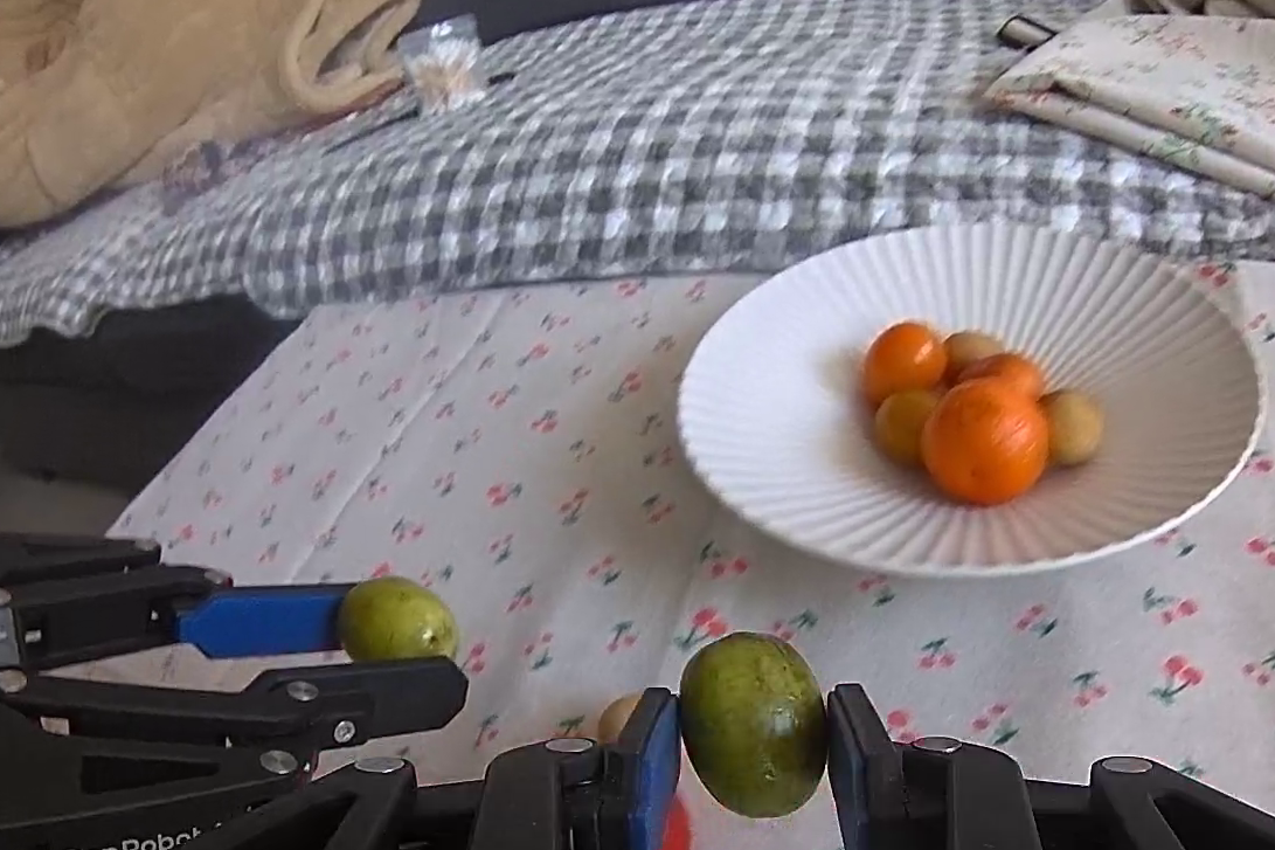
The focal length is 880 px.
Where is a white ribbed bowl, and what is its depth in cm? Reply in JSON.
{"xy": [804, 439], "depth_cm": 32.4}
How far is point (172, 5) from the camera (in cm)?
85.2
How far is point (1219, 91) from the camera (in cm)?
42.0
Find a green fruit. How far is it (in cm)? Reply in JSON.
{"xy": [754, 725], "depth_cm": 12.9}
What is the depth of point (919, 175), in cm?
42.8
